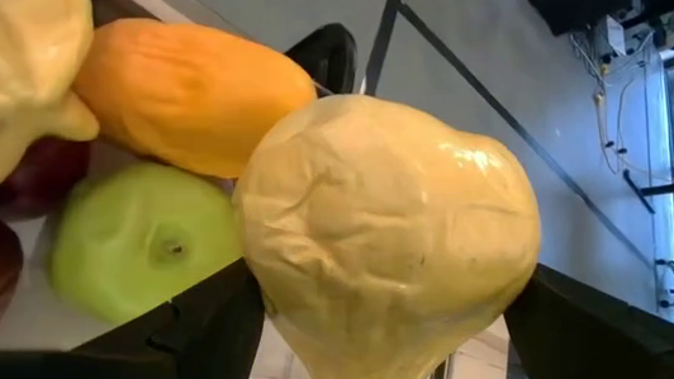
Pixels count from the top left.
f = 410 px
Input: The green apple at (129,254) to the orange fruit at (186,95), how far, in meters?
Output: roughly 0.059 meters
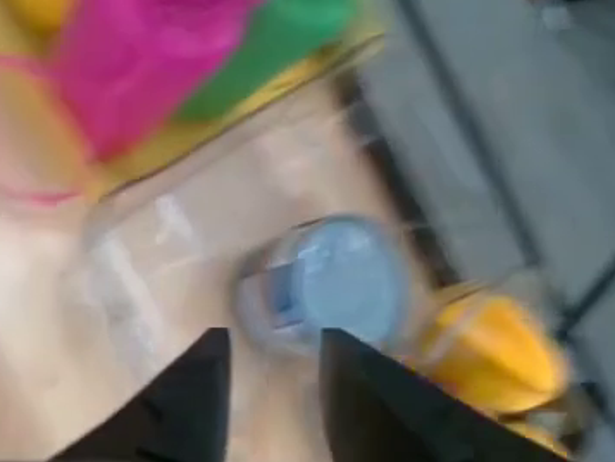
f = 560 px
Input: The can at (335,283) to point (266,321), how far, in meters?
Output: roughly 0.049 meters
